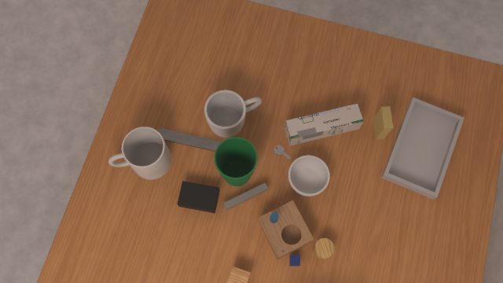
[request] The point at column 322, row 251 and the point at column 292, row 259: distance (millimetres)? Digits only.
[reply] 61
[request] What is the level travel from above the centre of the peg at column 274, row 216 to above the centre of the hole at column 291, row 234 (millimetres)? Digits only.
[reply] 45
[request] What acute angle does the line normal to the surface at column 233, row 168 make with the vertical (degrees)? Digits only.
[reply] 0
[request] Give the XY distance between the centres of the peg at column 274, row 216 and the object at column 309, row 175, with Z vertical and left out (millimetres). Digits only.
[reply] 117
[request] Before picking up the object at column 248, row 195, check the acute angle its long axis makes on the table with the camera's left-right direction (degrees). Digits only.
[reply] 27
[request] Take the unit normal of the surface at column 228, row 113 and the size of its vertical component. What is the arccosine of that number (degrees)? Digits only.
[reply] 0
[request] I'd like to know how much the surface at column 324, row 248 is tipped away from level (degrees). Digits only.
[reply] 0
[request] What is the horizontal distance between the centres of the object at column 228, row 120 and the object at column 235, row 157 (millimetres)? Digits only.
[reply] 118
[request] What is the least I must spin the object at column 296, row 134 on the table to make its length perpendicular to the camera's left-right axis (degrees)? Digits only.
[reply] 75
